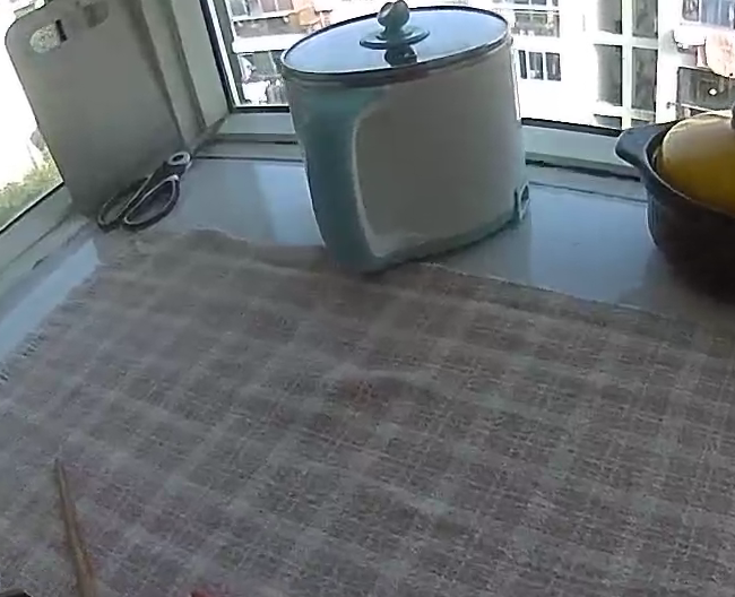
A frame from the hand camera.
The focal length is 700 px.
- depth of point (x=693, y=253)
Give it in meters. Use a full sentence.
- The estimated depth of point (x=693, y=253) from the camera is 0.42 meters.
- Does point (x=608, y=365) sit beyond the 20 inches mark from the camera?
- no
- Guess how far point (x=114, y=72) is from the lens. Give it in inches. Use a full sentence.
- Point (x=114, y=72) sits 27 inches from the camera.
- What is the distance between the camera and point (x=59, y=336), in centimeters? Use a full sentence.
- The depth of point (x=59, y=336) is 54 centimeters.
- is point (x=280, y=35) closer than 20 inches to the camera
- no
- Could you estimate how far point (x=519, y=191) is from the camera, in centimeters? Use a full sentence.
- In this image, the depth of point (x=519, y=191) is roughly 52 centimeters.
